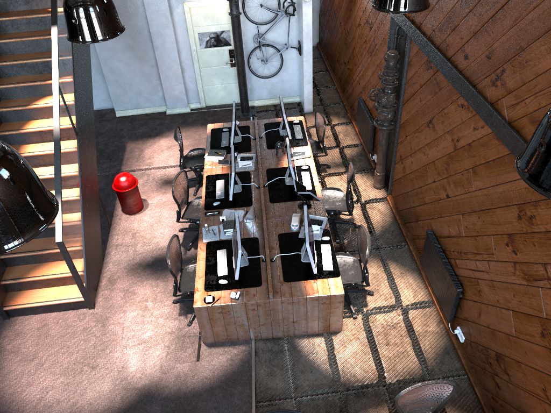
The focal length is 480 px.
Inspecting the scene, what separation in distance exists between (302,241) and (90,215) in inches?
120

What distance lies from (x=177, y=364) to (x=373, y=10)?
6.05 m

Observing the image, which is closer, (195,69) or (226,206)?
(226,206)

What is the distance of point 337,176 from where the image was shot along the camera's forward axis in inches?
332

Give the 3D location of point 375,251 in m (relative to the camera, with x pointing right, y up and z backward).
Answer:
(1.47, -0.67, -6.98)

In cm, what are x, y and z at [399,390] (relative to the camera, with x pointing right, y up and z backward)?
(139, -206, -534)

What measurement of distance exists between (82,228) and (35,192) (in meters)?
4.84

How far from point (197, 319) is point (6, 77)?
4570 millimetres

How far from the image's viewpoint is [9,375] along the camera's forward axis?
18.8ft

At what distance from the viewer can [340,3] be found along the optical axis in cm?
983

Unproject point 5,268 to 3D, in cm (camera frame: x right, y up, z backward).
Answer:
(-367, -84, -647)

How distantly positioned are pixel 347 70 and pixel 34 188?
8866mm

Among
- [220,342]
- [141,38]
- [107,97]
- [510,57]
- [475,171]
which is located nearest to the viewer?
[510,57]

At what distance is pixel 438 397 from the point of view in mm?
4399

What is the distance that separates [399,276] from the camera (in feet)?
21.7

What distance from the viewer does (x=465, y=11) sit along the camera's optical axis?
464 centimetres

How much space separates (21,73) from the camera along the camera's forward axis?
6.93 meters

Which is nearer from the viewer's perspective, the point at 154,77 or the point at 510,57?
the point at 510,57

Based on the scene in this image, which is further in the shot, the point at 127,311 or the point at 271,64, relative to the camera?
the point at 271,64

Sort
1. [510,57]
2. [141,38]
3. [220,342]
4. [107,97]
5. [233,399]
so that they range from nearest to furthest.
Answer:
[510,57]
[233,399]
[220,342]
[141,38]
[107,97]

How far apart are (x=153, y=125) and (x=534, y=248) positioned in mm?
8082

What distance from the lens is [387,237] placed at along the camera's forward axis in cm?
718

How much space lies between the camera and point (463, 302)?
5457 millimetres
